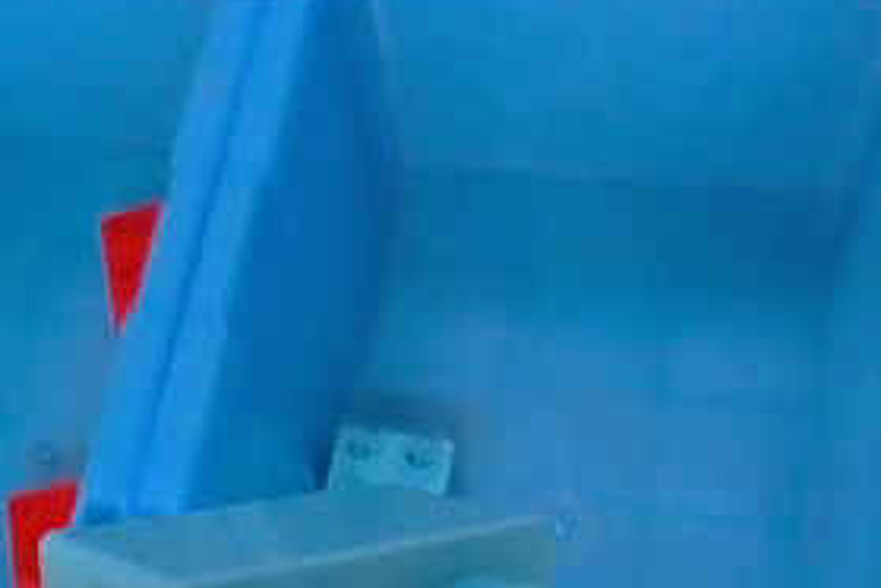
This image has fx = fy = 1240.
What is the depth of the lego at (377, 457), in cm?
33.1
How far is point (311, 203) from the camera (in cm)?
29.2
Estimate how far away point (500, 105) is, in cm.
34.4
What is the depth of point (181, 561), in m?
0.078
